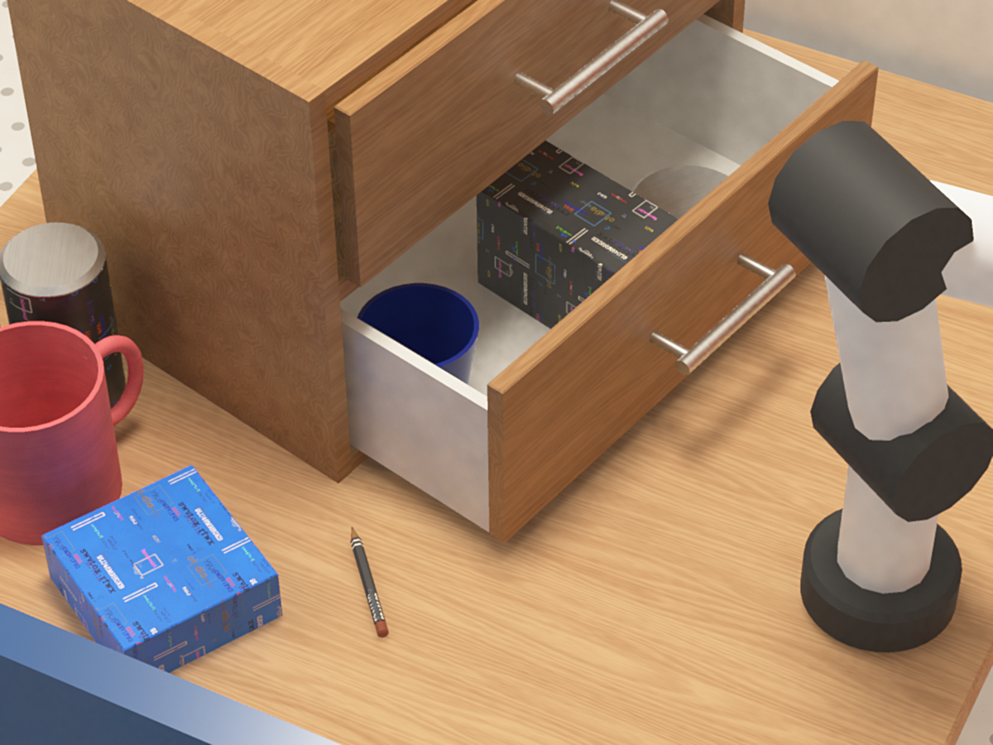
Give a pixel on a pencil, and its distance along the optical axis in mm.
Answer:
(368, 584), 1578 mm

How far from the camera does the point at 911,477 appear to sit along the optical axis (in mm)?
1433

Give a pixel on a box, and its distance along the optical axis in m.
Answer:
[164, 573], 1.542 m

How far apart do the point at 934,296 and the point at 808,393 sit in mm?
367

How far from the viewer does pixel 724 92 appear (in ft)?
5.884

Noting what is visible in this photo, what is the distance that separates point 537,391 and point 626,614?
0.149 m

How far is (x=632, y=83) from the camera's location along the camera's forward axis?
72.94 inches

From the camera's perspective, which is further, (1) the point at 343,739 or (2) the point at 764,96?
(2) the point at 764,96

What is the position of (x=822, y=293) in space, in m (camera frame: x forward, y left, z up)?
(1.759, -0.218, 0.053)

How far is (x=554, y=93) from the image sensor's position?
1543mm

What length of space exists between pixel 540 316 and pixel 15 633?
802 mm

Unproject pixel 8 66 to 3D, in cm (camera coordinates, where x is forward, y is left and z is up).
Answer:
(290.2, 53.9, 33.8)

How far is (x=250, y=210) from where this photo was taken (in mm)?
1526

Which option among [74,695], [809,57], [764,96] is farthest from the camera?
[809,57]

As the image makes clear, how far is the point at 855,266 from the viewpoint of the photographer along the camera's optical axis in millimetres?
1291

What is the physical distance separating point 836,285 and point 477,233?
17.20 inches

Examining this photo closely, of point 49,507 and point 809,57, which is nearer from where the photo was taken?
point 49,507

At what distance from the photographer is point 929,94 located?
74.88 inches

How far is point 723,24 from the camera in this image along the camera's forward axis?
176.7 centimetres
